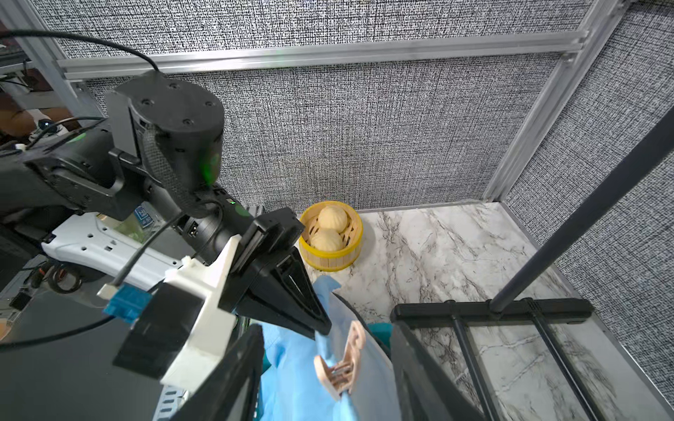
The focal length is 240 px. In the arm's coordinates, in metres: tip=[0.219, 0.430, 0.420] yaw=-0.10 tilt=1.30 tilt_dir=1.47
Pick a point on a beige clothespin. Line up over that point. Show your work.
Beige clothespin: pixel (342, 364)
Going straight down, the gripper lands at: (329, 392)
Gap right in the picture ≈ 0.009 m
Gap up in the picture ≈ 0.015 m
Picture right, in the arm's axes = (cos(yaw), sin(yaw)) = (cos(-0.10), sin(-0.10)) = (0.995, -0.100)
Picture up, in the arm's axes = (-sin(yaw), cos(yaw)) = (0.100, 0.995)
Move = gap right * picture right + gap up * picture up = 0.009 * (0.995, -0.100) + 0.015 * (0.100, 0.995) = (0.010, 0.014) m
Goal = tip + move = (0.219, 0.430) + (0.010, 0.014) = (0.229, 0.444) m
Distance to move = sqrt(0.010^2 + 0.014^2) = 0.017 m
Already lined up (within 0.02 m)? 0.017 < 0.02, so yes
